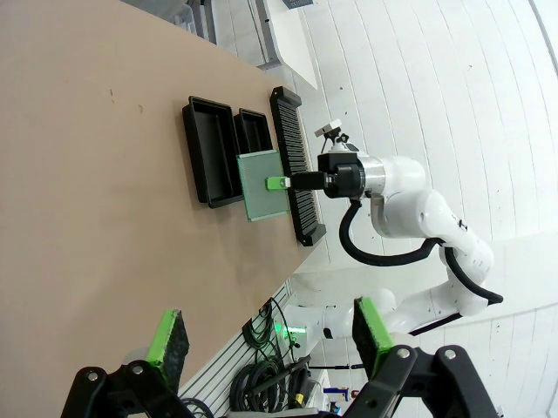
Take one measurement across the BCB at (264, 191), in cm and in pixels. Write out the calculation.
True size ≈ 12.0 cm
Edges: (257, 151), (269, 218)
Size in pixels = √((269 − 257)² + (218 − 151)²) = 68 px
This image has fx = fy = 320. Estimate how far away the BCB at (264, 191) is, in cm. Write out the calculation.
Distance from the camera = focal length × true size / size in pixels = 320 × 12.0 / 68 = 56.5 cm
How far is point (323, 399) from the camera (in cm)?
112.4
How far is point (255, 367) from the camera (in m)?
0.835
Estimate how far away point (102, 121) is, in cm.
34.2
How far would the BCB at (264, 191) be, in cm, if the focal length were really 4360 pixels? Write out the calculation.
Distance from the camera = focal length × true size / size in pixels = 4360 × 12.0 / 68 = 769.4 cm
